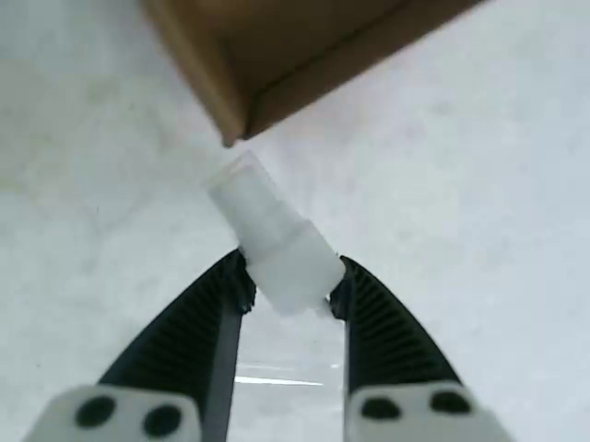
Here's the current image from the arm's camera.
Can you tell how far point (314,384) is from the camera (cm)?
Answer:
19.9cm
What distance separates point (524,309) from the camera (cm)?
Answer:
19.9cm
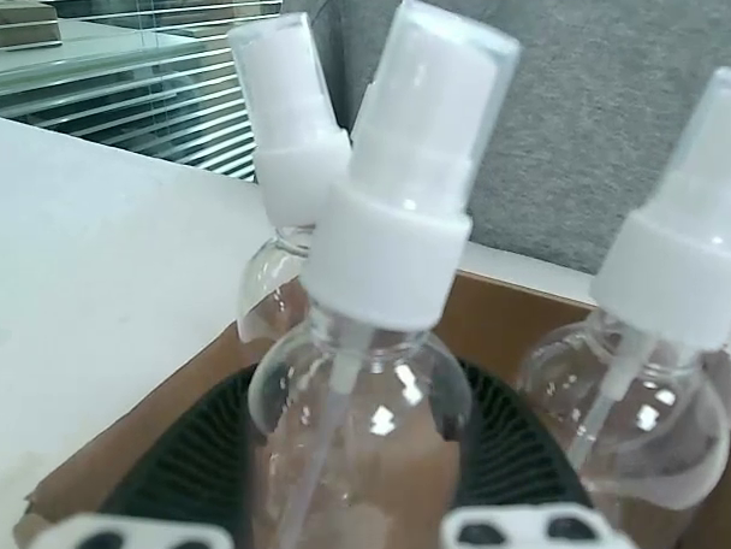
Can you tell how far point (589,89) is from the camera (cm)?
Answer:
29.0cm
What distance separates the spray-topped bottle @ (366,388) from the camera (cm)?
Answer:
9.6cm
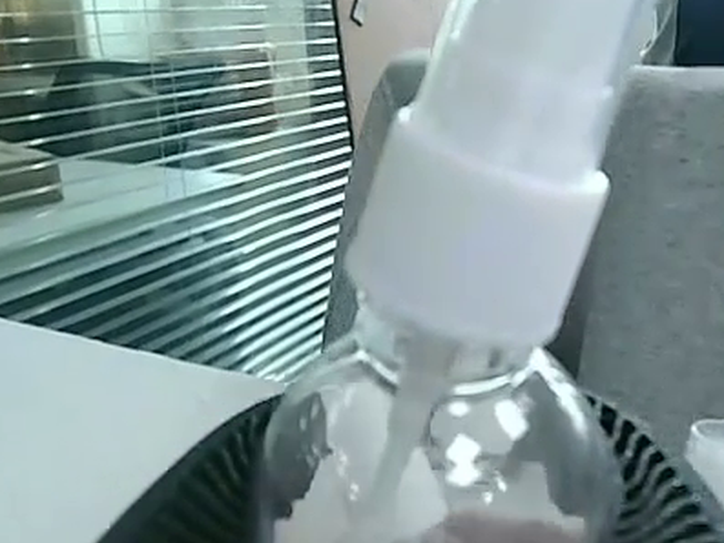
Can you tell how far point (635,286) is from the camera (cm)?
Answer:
38.6cm
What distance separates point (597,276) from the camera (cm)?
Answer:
40.1cm
